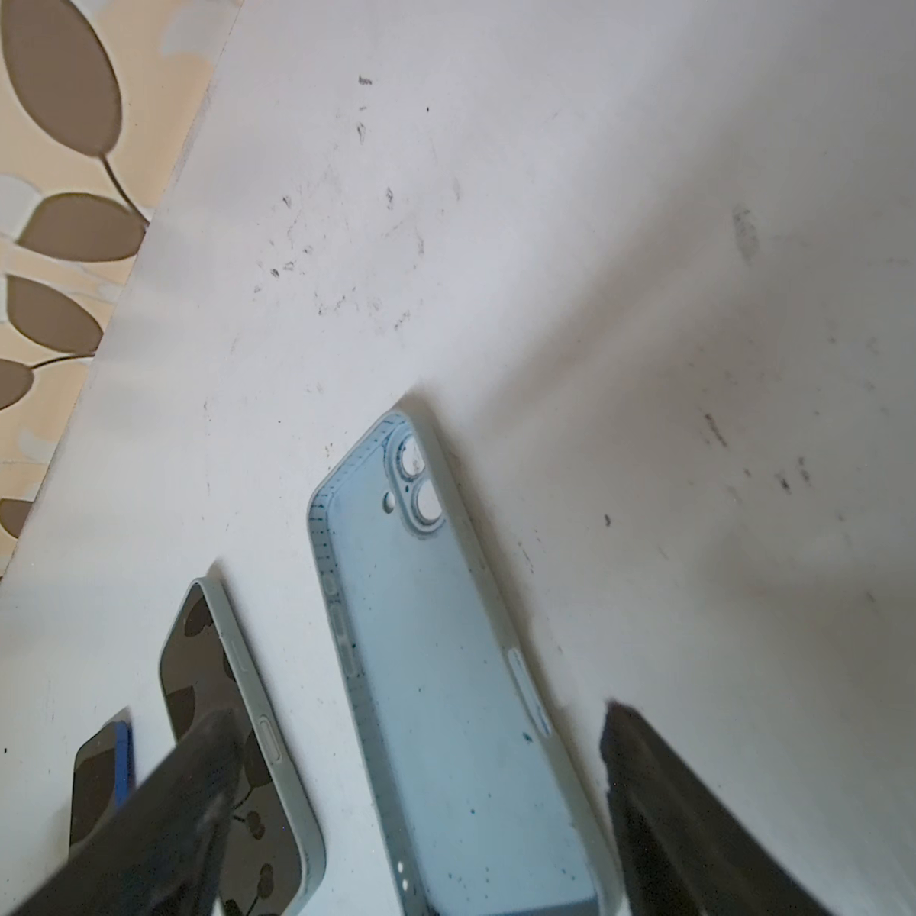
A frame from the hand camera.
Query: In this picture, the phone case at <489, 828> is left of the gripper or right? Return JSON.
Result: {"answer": "right"}
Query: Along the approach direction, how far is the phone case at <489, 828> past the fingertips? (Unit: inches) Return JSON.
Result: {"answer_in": 1.0}
